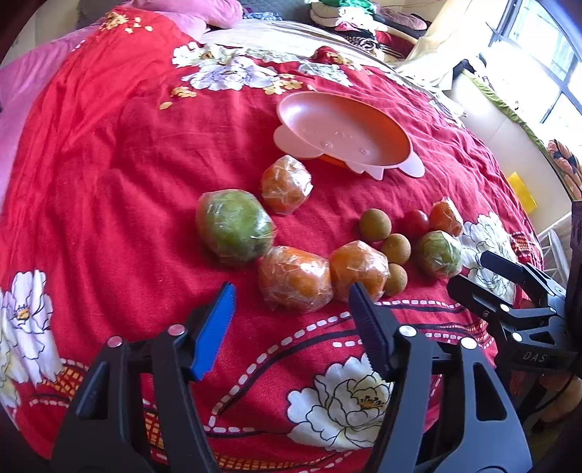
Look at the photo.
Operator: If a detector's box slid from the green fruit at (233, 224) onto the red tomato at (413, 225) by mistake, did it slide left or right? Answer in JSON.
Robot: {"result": "right"}
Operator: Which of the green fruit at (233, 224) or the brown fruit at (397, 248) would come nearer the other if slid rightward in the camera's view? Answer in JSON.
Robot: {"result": "the green fruit"}
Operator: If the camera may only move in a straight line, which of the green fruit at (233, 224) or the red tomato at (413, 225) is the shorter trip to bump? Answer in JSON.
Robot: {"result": "the green fruit"}
